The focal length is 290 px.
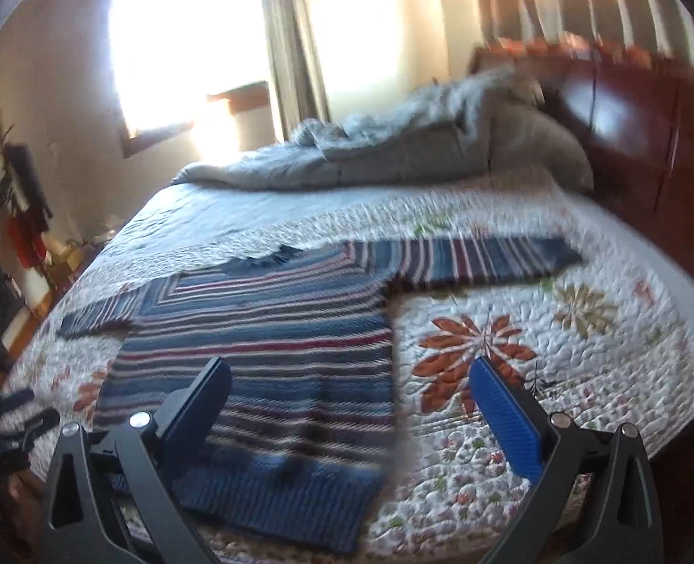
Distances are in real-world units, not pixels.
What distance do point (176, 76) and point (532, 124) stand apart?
2.365 metres

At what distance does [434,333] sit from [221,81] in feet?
7.476

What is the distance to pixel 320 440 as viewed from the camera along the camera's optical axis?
27.4 cm

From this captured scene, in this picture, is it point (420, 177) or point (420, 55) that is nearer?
point (420, 177)

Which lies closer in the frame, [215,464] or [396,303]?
[215,464]

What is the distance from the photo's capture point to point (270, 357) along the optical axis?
1.236 feet

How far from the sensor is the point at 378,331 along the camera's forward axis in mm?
378

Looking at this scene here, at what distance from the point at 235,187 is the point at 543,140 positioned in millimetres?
1283

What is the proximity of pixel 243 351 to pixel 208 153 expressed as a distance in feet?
6.752

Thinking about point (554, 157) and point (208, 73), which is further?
point (208, 73)

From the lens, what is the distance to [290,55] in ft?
4.696

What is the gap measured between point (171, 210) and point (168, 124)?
1183 mm

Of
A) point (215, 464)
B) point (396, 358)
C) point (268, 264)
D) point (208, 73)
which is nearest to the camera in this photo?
point (215, 464)

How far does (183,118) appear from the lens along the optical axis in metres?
1.694

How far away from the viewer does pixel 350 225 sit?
0.690m

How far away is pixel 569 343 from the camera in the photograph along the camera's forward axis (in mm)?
302

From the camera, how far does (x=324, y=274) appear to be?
0.519m

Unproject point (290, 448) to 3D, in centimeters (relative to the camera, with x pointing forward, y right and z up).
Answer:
(26.9, -6.1, -17.8)

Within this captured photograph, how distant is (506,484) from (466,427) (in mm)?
82

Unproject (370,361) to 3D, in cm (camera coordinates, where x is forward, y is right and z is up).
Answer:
(34.2, 2.9, -9.7)

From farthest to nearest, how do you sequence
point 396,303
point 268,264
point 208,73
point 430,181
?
point 208,73 > point 430,181 > point 268,264 > point 396,303

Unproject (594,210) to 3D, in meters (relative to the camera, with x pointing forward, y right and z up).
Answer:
(0.569, 0.693, 0.199)

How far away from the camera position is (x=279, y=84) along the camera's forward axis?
5.129 feet
